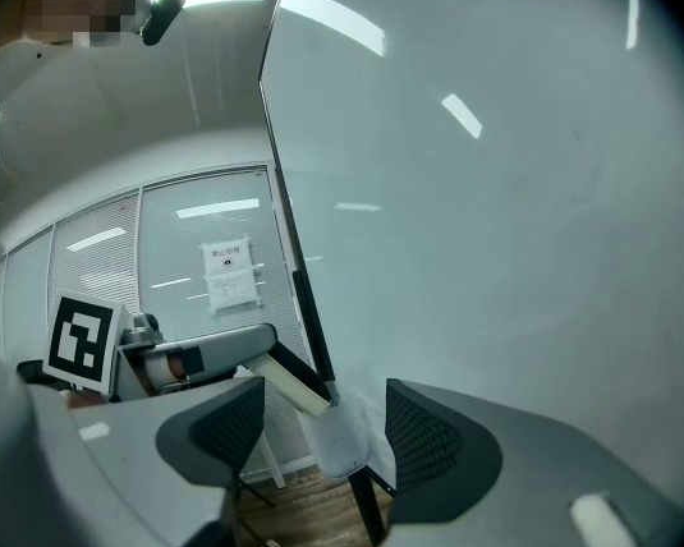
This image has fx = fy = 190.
Prompt: Could you figure out which of the point at (365, 353) and the eraser at pixel (288, 387) is farther away?
Response: The point at (365, 353).

Prompt: Could you figure out which of the point at (192, 200) and the box at pixel (339, 441) is farther away?
Response: The point at (192, 200).

Prompt: Could you figure out which of the point at (255, 178) and the point at (340, 233) is farther away?
Response: The point at (255, 178).

Prompt: Could you figure out which of the point at (266, 294) and the point at (504, 283) is farther away?
Response: The point at (266, 294).

Prompt: Distance from the box at pixel (339, 441) to the eraser at pixel (288, 387)?
Response: Approx. 8.4 cm.

Prompt: Depth of the point at (362, 224) from the viewer?
Response: Approx. 15.2 cm.

